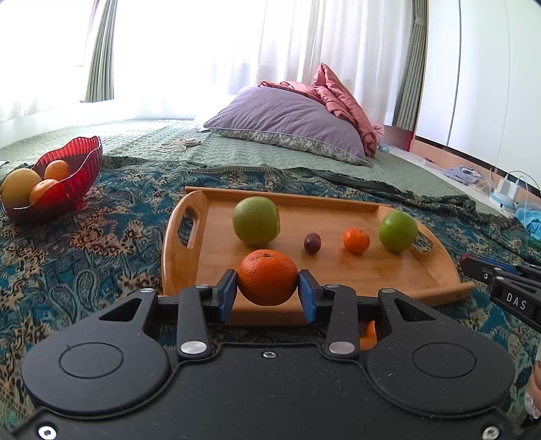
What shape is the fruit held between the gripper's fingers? It is round, like a slightly flattened ball.
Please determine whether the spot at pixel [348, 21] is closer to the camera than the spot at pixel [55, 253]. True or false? False.
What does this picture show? It shows a robotic gripper holding an orange fruit over a wooden tray of fruit in what looks like a bedroom.
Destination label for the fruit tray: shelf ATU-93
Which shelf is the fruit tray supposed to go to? The fruit tray should go to shelf ATU-93.
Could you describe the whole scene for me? A black gripper is holding an orange fruit above a wooden tray with handles, which has green fruits, a small orange fruit and a small dark oval item on it. The tray rests on a dark patterned cloth, with a red bowl of fruit off to the left. Behind it are a purple pillow, a bunched pink fabric and bright windows with pale curtains.
